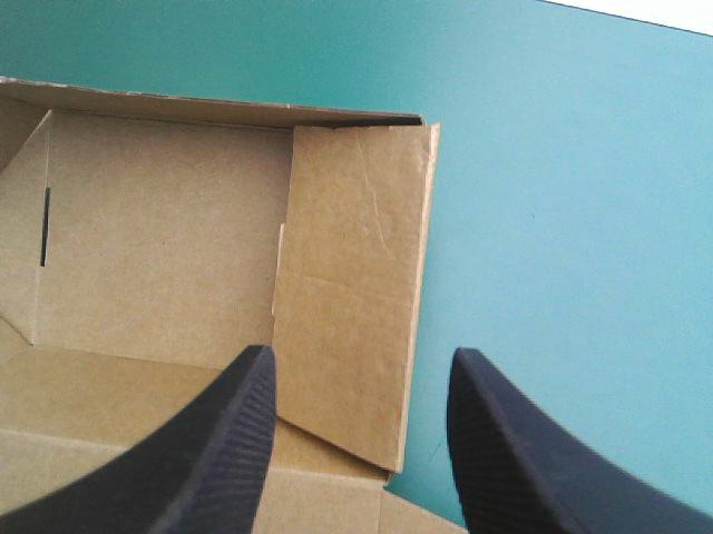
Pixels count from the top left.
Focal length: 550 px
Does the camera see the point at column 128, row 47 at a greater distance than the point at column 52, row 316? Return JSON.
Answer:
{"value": true}
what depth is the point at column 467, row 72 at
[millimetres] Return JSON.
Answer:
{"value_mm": 475}
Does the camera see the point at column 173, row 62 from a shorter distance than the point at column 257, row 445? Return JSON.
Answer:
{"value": false}
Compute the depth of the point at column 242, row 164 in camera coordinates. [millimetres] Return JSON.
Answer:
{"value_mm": 411}
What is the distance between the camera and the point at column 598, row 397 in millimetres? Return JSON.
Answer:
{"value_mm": 371}
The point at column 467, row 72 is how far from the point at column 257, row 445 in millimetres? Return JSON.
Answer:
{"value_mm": 429}
